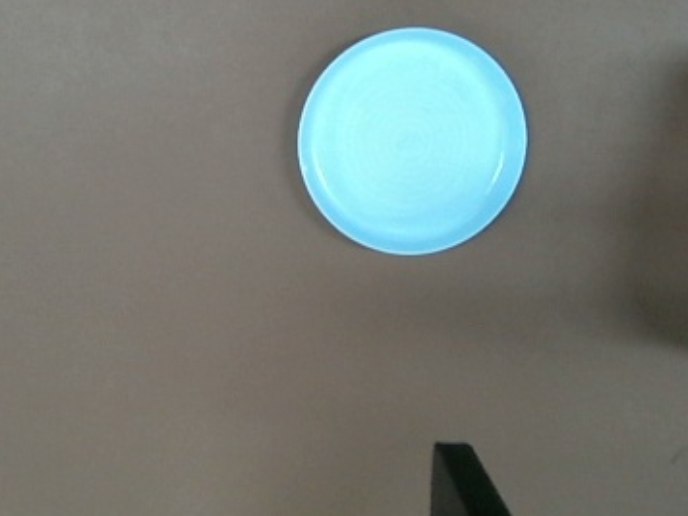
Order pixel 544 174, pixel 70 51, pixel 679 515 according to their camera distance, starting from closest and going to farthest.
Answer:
pixel 70 51 < pixel 544 174 < pixel 679 515

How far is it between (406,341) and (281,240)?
142 millimetres

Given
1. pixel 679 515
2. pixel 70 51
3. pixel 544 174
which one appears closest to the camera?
pixel 70 51

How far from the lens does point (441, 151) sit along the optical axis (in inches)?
25.00

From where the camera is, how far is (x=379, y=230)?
642 millimetres

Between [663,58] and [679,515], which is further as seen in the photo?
[679,515]

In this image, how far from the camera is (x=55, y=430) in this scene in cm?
67.4

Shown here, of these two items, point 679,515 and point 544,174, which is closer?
point 544,174

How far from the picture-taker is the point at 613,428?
703mm

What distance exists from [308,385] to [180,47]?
316 mm

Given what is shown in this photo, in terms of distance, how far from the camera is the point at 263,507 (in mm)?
701

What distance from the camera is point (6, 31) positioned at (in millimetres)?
598

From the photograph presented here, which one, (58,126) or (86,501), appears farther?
(86,501)

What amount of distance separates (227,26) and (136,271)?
0.227 meters

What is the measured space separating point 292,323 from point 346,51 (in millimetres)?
239

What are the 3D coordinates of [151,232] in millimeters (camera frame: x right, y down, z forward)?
(-169, -22, 642)

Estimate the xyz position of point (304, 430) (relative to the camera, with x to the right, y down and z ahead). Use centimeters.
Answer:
(-3.8, 15.4, 68.8)

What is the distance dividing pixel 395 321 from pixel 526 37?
26.4cm

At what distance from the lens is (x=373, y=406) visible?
2.253 feet

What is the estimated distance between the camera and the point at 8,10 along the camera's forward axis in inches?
23.41

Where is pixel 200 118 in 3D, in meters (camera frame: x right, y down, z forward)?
(-0.123, -0.119, 0.624)

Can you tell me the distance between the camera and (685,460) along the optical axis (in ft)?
2.339

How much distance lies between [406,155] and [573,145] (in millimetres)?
140
